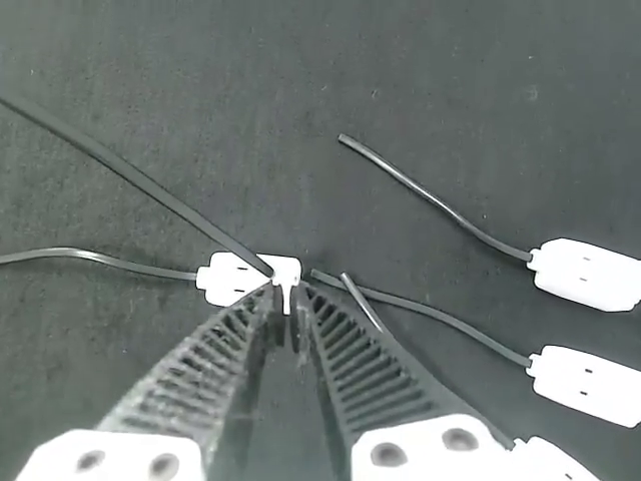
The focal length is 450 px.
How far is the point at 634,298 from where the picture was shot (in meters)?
0.239

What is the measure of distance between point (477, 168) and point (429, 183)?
3.1cm

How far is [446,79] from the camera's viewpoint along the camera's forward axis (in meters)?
0.288

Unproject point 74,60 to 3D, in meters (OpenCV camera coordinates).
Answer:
(-0.151, -0.109, 0.287)

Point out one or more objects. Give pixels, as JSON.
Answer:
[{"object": "small white plug", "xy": [282, 270]}]

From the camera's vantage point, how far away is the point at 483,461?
7.3cm

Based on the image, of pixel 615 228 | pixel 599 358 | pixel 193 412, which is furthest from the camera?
pixel 615 228

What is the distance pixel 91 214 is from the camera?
0.267 metres

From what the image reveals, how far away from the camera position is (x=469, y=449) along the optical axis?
76 mm

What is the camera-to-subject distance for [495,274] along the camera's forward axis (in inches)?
10.35

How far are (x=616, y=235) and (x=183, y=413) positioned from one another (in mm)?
273

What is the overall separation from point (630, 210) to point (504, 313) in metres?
0.100

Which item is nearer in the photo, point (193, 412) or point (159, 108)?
point (193, 412)

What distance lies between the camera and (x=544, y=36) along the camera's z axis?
11.63 inches

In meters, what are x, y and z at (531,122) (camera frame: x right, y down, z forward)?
(0.134, -0.069, 0.283)

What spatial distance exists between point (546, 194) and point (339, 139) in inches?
5.05

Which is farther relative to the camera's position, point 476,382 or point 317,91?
point 317,91

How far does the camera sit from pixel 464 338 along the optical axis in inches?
10.04
